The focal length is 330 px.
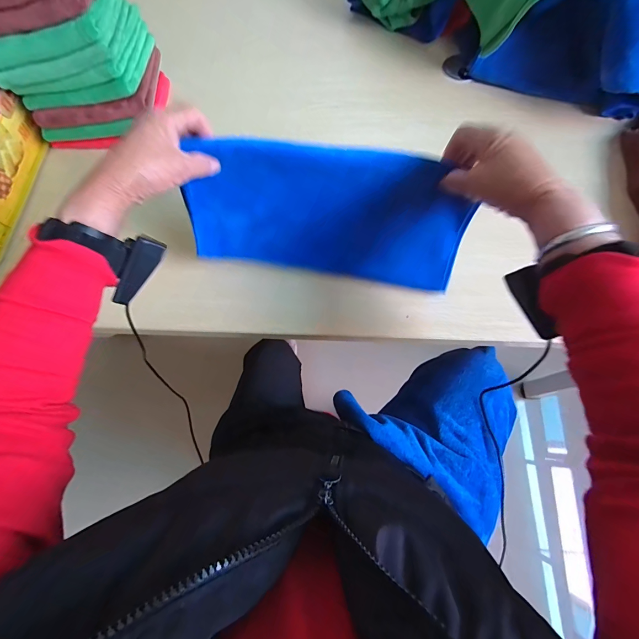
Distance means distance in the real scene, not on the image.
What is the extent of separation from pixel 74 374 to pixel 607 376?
42.5cm

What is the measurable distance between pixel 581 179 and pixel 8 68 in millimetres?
836

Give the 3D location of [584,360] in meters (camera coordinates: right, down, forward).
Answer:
(0.197, 0.030, 0.248)

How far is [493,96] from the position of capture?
1.950 ft

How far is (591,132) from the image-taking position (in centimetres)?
54.9

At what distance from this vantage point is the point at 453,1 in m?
0.594

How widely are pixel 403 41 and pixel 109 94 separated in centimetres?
55.5

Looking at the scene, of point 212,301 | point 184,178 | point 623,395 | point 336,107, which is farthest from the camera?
point 336,107

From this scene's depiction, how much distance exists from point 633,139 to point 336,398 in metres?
0.643

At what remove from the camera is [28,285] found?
0.851 feet

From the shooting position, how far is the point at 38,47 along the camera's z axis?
421mm

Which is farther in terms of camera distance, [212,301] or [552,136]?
[552,136]

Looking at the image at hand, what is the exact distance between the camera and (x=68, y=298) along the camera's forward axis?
0.278 m

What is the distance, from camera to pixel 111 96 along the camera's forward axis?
0.492m

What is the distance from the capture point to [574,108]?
57.4 cm

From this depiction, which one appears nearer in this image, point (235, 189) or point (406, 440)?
point (235, 189)

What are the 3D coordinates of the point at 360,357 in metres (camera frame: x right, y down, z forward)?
(0.104, 0.100, 0.852)

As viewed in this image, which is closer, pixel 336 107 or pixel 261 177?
pixel 261 177

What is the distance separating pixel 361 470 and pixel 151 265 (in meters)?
0.277

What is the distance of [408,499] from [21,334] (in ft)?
1.080

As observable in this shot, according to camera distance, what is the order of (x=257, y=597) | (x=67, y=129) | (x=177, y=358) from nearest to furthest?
(x=257, y=597), (x=67, y=129), (x=177, y=358)

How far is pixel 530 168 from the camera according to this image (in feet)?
0.924

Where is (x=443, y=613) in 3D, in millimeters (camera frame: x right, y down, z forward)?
(58, 138, 154)
